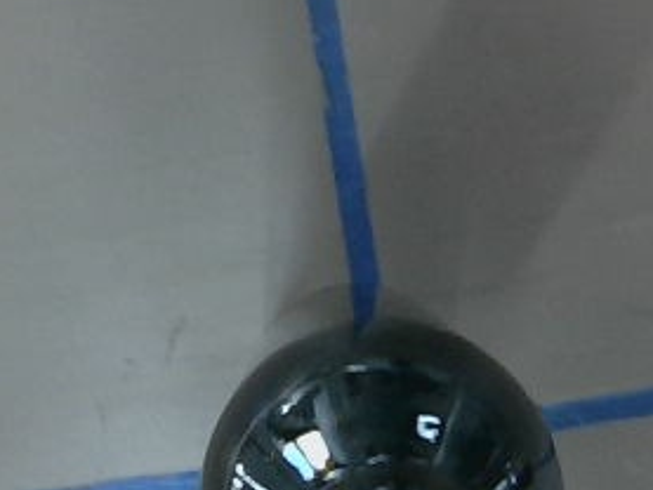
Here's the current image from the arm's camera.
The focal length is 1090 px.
Give the 3D distance separating point (538, 460) and point (279, 41). Tell me briefly. -> Approximately 20 cm.
Point (31, 20) is how far from the camera? Tell me briefly. -> Estimated at 37 cm.
So how far away from us is point (243, 236) in this picture? Answer in a sentence. -> I'd say 38 cm.
I want to know how far point (538, 460) is from the camera. Tell me briefly. -> Looks like 21 cm.
